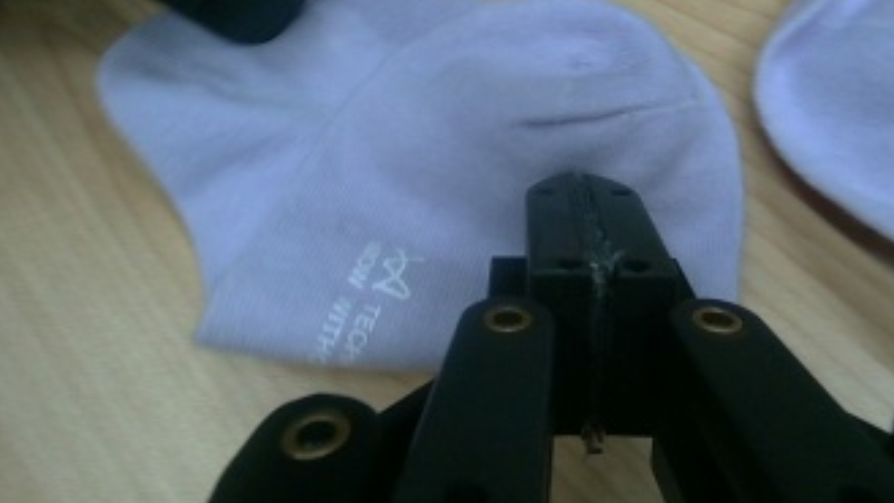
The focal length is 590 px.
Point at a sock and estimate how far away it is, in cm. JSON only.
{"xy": [349, 145], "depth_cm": 10.4}
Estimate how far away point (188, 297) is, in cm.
11.0
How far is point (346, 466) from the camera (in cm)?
5.3
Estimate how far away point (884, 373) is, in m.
0.107
